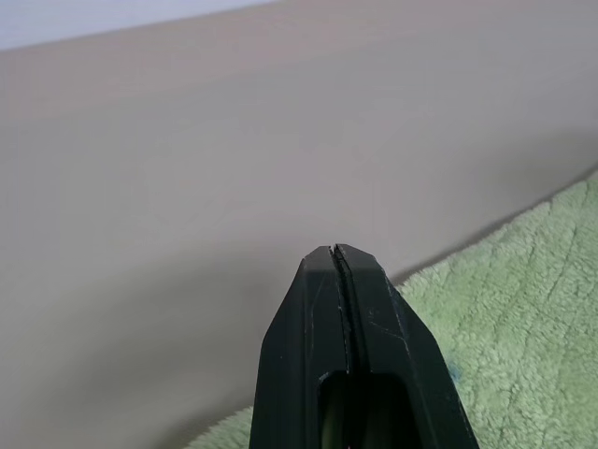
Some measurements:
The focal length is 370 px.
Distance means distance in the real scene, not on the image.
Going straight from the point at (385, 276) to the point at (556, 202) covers 7.3 inches.
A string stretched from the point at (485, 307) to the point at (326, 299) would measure 4.6 inches.
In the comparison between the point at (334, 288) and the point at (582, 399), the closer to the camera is the point at (334, 288).
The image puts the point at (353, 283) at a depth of 2.8 inches.
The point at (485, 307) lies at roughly 6.2 inches from the camera.
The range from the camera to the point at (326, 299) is 2.7 inches.
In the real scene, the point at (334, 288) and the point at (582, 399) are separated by 5.3 inches, point to point.
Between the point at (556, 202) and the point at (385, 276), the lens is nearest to the point at (385, 276).
